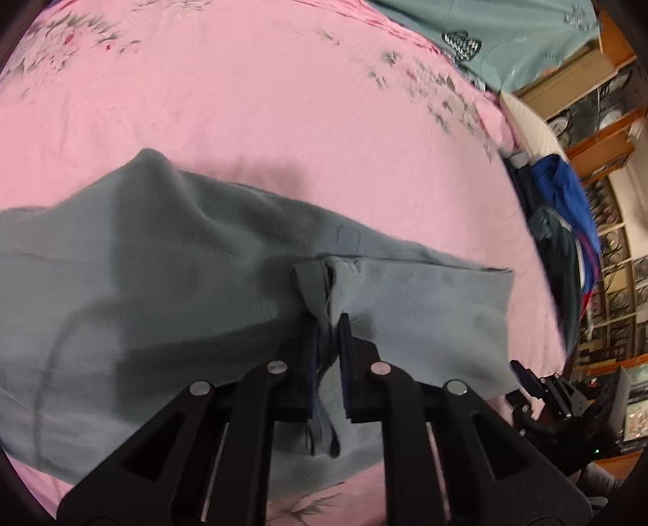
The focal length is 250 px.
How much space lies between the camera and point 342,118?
18.3 centimetres

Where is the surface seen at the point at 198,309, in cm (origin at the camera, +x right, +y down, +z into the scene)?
(-5.5, 2.3, 9.8)

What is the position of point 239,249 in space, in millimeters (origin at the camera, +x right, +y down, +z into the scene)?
(-39, -4, 110)

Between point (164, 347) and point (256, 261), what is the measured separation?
0.060 meters

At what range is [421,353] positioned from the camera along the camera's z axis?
0.457ft

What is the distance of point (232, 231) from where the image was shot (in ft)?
0.359

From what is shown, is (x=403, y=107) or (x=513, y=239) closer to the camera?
(x=403, y=107)

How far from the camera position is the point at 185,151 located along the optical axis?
119mm

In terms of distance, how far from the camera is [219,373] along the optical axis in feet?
0.314

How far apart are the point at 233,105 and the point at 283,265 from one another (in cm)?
11.7

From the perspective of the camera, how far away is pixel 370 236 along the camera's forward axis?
13.6cm

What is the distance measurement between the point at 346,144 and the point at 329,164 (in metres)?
0.029

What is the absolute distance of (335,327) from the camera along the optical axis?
10.8cm

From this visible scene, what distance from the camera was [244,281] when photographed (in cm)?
11.1

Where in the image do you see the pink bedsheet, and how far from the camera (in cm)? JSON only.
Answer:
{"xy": [284, 101], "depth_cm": 16.0}

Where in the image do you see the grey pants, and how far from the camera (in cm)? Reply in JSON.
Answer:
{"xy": [170, 275], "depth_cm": 9.3}

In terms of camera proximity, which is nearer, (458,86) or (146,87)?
(146,87)

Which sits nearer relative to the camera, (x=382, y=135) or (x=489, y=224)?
(x=382, y=135)

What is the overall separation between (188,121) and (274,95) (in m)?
0.070
